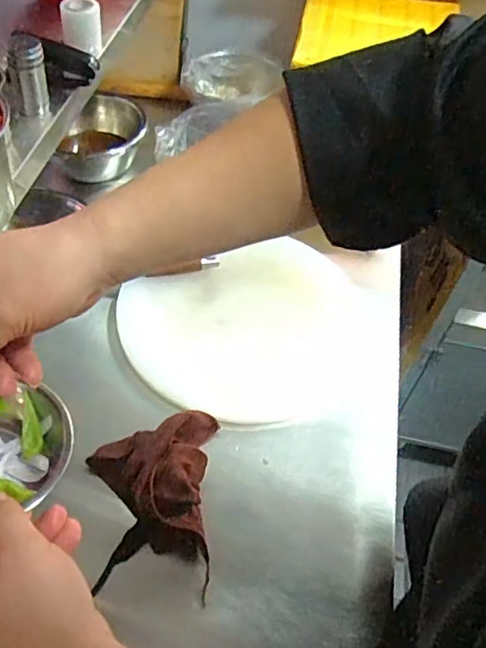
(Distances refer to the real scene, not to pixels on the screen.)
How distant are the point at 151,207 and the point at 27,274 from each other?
8.9 cm

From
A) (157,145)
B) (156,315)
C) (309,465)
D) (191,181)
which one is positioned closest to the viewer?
(191,181)

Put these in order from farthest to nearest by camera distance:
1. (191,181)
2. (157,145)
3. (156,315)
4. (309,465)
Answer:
1. (157,145)
2. (156,315)
3. (309,465)
4. (191,181)

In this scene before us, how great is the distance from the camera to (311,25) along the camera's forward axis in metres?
1.16

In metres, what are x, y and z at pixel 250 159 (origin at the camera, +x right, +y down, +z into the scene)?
(0.004, -0.105, 0.369)

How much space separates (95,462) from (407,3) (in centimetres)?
105.1

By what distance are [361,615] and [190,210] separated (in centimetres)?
50.0

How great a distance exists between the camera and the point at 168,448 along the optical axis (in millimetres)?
690

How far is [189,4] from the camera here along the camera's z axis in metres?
1.29

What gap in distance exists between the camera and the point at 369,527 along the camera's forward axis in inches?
27.96

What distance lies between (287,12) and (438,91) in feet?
4.06

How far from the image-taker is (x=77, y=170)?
100.8 centimetres

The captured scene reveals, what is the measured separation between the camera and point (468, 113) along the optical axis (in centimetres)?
34.1

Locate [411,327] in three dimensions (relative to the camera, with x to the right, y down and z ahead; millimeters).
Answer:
(328, 7, 1192)

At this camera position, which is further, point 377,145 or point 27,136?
point 27,136

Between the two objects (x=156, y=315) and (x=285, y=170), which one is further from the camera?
(x=156, y=315)

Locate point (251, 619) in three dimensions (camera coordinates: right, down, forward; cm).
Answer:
(0.7, 32.0, 62.8)

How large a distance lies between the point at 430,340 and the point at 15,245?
102.0cm

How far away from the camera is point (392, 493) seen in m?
0.75

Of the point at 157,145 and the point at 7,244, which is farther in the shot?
the point at 157,145

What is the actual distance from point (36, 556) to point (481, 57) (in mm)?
373

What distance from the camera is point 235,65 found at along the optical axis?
1.22 metres

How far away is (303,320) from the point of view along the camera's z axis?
875 mm
